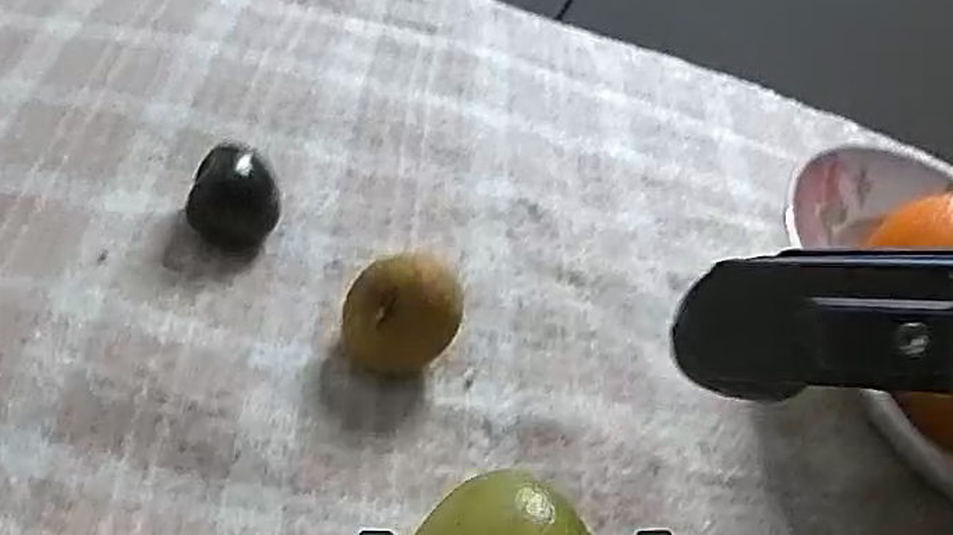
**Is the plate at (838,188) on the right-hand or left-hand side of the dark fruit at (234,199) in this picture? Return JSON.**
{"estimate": "right"}

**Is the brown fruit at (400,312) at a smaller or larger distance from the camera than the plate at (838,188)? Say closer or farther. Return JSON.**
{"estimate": "closer"}

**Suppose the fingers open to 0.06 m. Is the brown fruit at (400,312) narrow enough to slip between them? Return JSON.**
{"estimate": true}

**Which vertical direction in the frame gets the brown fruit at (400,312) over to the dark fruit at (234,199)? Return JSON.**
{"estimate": "up"}

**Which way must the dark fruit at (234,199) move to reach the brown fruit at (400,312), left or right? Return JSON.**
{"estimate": "right"}

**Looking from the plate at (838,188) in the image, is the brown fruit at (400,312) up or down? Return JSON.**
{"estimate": "down"}

